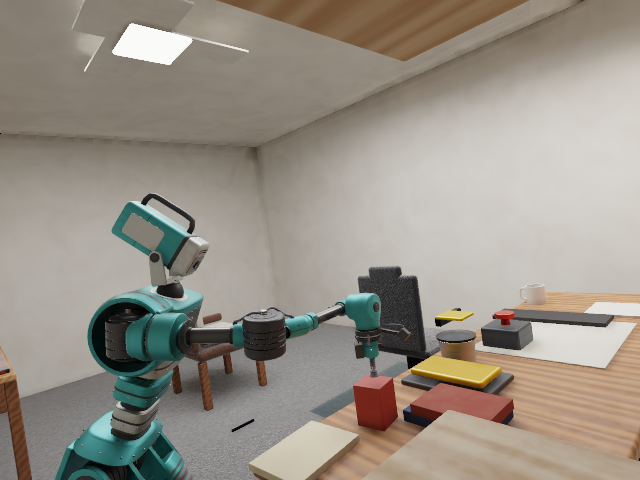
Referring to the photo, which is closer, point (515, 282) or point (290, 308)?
point (515, 282)

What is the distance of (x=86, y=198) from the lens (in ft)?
14.713

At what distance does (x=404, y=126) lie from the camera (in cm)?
410.8

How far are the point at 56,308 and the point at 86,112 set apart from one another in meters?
2.100

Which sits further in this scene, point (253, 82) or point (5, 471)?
point (253, 82)

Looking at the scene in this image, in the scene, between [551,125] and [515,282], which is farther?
[515,282]

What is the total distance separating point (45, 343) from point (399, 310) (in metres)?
3.833

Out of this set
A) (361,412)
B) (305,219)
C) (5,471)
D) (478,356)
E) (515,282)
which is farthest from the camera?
(305,219)

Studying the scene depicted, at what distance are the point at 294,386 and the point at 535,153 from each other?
2.793 m

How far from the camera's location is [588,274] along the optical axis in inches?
120.20

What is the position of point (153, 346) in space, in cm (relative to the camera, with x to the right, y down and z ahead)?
(-34.5, 22.0, 81.1)

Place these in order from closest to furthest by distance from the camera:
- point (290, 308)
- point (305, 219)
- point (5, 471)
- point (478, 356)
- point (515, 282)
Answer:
point (478, 356) < point (5, 471) < point (515, 282) < point (305, 219) < point (290, 308)

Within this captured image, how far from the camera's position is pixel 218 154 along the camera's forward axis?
18.553ft

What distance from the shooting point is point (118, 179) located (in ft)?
15.512

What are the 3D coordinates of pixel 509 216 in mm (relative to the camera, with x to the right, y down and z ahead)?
(1661, -206, 3437)

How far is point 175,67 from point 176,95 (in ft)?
1.958

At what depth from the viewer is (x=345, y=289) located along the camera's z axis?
5.024m

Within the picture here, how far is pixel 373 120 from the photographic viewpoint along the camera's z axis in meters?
4.391

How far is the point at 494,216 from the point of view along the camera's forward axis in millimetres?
3532

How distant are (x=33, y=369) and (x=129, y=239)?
413.0 cm

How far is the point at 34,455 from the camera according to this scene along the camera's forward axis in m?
2.722

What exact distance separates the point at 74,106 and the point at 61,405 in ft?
9.016

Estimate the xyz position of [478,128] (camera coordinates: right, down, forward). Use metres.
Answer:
(1.434, -1.009, 3.546)
